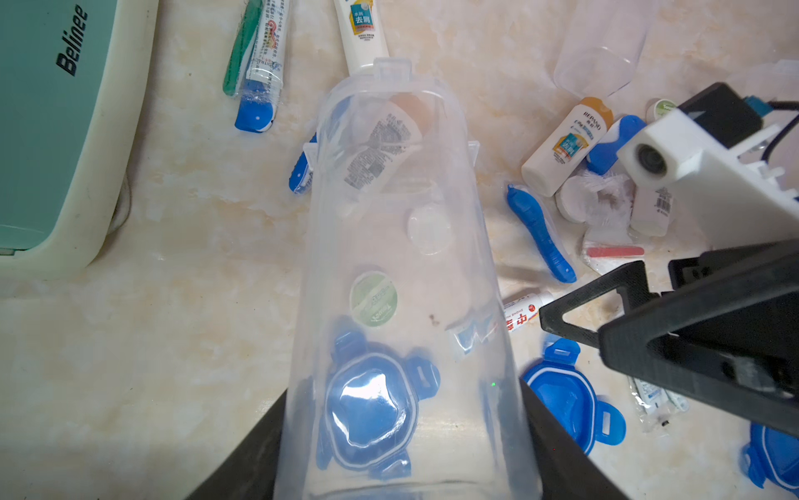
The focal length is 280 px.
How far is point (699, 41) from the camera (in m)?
0.378
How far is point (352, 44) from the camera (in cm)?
25.3
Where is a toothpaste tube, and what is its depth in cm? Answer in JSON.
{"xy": [264, 71], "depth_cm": 23.9}
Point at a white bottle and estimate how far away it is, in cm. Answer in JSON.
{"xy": [559, 155], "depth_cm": 27.6}
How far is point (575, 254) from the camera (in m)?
0.292
